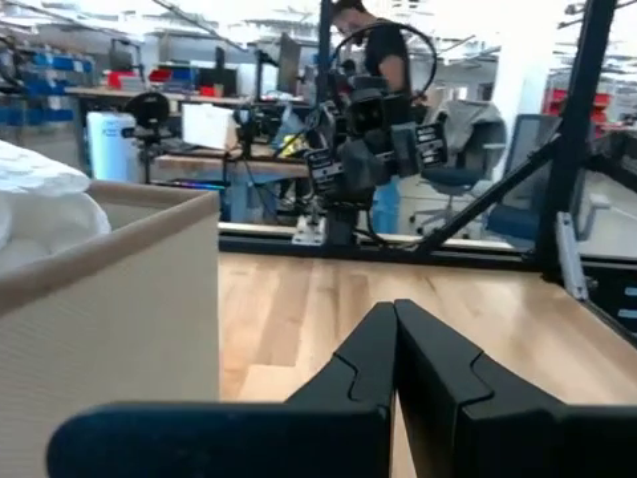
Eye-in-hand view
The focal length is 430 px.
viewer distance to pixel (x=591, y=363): 47.0 centimetres
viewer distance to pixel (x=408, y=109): 55.9 centimetres
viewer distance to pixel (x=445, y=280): 70.0 centimetres
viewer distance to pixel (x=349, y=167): 53.3 centimetres
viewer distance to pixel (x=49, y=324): 10.9 centimetres
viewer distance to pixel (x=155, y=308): 15.9 centimetres
